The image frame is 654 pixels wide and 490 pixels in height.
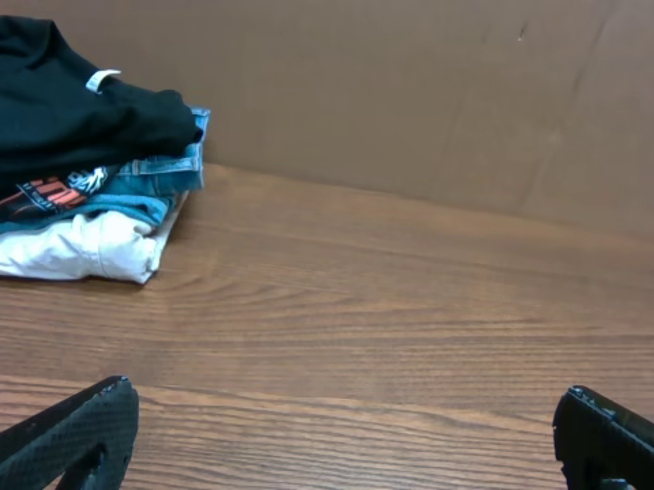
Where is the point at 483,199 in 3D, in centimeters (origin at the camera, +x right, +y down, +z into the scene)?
(23.1, -6.7, 64.3)

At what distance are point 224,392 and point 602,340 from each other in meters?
0.365

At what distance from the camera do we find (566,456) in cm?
8.9

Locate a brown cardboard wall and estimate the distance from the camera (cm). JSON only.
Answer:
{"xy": [459, 94], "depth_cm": 56.0}

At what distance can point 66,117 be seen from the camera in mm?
332

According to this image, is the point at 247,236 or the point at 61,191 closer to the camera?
the point at 61,191

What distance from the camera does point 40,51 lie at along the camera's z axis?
44.3 cm

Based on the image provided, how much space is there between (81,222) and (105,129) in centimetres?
7.3

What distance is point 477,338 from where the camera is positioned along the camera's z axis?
15.36 inches

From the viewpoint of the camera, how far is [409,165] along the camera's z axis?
0.610 m

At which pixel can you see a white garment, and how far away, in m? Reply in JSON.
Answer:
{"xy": [63, 248], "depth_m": 0.331}

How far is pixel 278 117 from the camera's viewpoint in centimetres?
57.2

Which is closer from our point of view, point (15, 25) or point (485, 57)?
point (15, 25)

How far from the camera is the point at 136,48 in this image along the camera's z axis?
52.4 cm

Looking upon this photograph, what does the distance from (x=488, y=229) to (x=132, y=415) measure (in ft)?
1.854

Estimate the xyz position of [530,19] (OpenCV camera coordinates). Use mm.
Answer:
(244, -270, 515)

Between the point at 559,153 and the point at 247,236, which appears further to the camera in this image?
the point at 559,153

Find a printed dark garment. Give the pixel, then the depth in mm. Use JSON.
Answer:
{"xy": [49, 191], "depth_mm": 337}

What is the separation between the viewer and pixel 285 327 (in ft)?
1.172

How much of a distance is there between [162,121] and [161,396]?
212 millimetres
